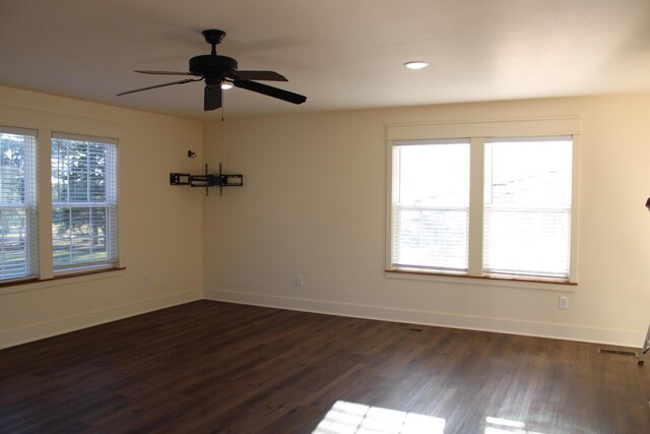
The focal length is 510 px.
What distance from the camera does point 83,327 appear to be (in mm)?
5469

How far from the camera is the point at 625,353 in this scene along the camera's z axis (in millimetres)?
4668

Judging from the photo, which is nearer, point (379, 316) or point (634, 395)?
point (634, 395)

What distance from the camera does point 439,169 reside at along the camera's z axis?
564cm

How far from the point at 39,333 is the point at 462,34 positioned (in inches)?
187

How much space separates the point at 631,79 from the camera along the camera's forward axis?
422cm

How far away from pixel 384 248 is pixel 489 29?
10.6 ft

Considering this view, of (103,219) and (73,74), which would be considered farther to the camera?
(103,219)

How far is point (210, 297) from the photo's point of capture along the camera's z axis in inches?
278

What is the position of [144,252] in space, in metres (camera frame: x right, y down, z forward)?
(-2.21, 0.44, 6.25)

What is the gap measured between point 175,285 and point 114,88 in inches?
111

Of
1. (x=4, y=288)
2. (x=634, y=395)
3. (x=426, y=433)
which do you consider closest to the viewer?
(x=426, y=433)

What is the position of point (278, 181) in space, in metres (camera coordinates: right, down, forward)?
(-0.59, -0.46, 6.51)

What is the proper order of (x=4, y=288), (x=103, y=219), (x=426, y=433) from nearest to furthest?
(x=426, y=433)
(x=4, y=288)
(x=103, y=219)

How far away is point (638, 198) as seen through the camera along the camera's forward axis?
4871 millimetres

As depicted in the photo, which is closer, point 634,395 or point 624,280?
point 634,395

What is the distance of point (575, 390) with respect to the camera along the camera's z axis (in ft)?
12.3

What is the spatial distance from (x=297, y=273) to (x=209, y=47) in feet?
11.6

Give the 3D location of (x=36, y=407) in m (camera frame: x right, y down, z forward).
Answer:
(-1.94, 1.28, 3.42)

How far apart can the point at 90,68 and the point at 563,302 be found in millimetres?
4846

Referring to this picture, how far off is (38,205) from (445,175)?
423 cm

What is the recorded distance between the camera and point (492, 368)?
4.25 metres

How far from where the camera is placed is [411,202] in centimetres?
579
